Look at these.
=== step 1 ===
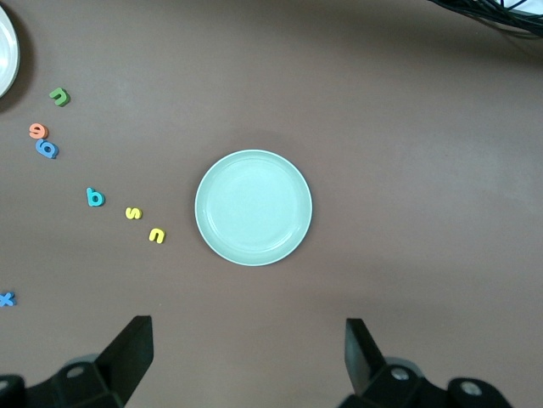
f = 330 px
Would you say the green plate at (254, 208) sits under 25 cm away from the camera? no
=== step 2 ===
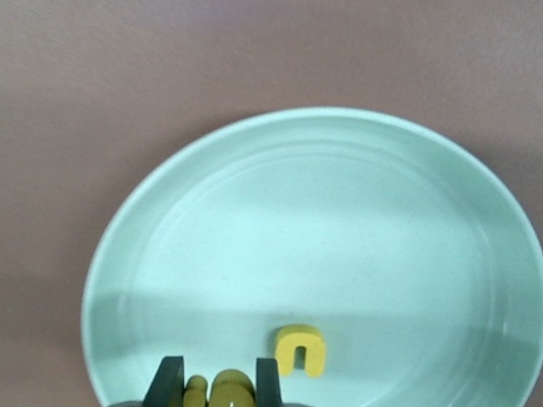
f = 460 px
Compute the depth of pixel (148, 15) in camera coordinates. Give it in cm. 18.2 cm
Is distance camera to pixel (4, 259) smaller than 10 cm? no
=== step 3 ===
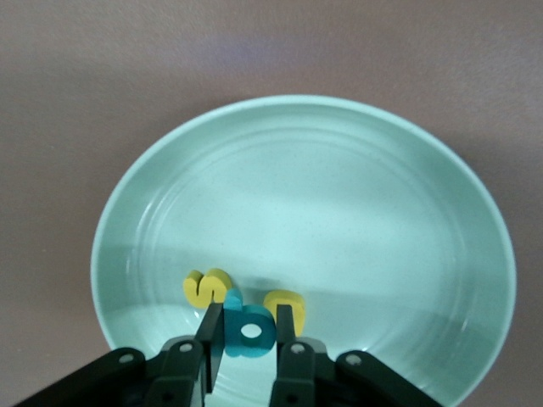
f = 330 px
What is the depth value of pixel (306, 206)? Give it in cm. 16.1 cm
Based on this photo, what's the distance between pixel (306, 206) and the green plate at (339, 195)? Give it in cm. 1.7 cm
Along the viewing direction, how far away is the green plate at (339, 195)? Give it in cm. 15.7 cm
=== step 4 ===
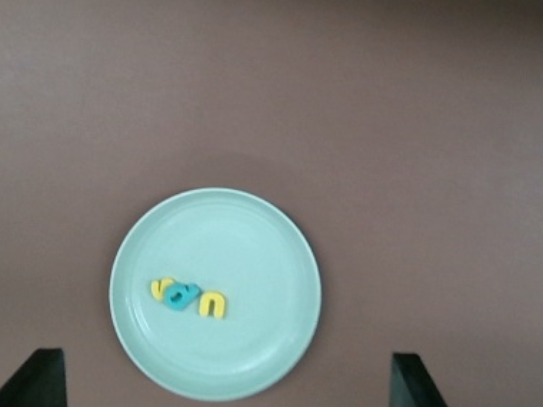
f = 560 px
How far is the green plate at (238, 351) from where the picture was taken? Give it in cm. 54.7 cm
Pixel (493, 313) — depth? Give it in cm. 54.8 cm
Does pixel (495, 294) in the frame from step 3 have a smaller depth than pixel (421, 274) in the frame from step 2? yes
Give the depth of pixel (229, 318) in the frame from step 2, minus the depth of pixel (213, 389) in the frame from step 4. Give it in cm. -32.8 cm
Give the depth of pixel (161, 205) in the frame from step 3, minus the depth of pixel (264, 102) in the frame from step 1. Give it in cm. -40.1 cm
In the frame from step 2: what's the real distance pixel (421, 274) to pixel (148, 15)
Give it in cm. 16.1 cm
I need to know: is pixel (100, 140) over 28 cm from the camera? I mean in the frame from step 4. yes
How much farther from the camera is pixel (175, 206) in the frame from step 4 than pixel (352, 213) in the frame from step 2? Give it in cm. 33.3 cm
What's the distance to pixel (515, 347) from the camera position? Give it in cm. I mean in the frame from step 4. 54.9 cm
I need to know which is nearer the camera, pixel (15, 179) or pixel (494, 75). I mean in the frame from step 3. pixel (494, 75)
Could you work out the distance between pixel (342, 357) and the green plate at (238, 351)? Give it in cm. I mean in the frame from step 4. 10.2 cm
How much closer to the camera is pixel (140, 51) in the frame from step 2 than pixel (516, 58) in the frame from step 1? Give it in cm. 38.1 cm
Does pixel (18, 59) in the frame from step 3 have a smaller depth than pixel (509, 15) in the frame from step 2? yes
